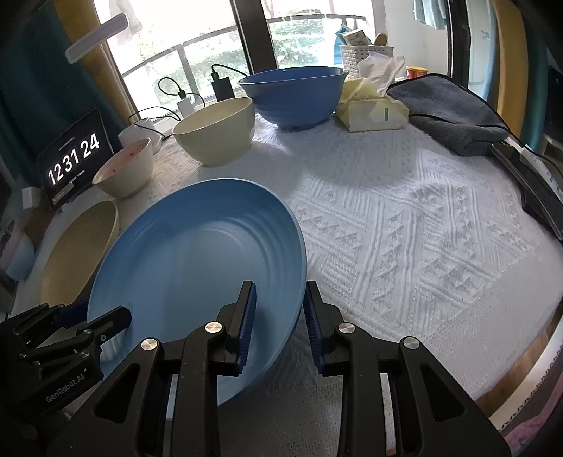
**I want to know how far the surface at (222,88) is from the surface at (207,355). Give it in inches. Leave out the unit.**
17.8

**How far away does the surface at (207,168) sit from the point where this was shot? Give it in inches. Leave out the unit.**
11.1

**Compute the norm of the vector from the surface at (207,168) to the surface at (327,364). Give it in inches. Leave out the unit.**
11.0

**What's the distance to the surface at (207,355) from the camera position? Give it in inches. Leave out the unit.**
2.4

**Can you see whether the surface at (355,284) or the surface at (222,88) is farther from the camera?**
surface at (222,88)

